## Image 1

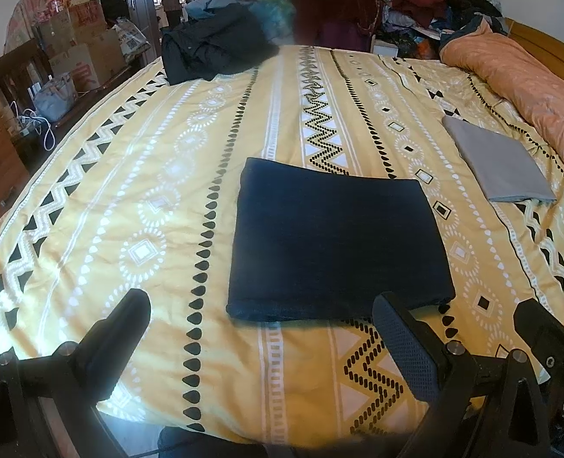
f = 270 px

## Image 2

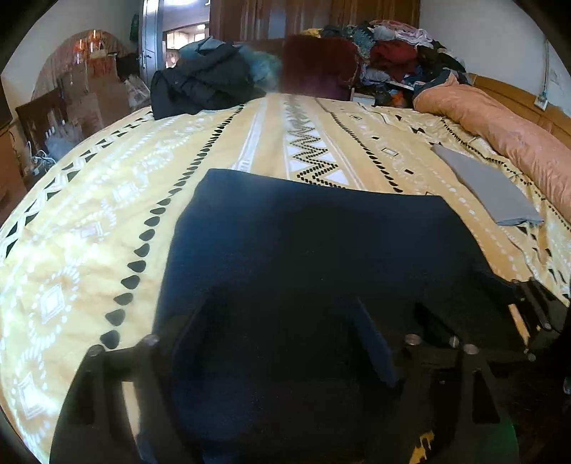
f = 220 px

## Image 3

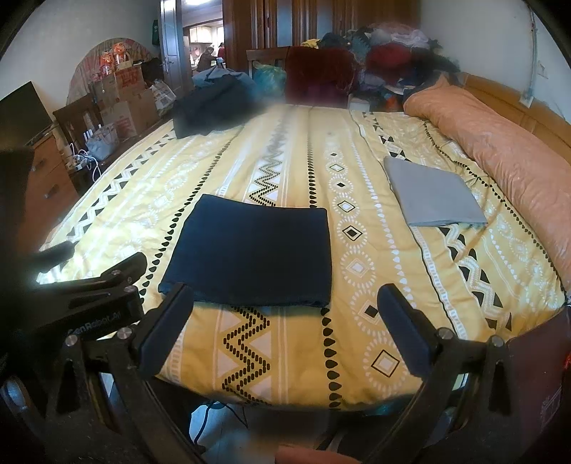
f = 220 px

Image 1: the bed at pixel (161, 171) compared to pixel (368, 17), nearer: the bed at pixel (161, 171)
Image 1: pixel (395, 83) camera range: 83.7 centimetres
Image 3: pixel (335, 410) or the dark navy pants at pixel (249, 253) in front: pixel (335, 410)
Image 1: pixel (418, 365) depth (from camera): 7.1 centimetres
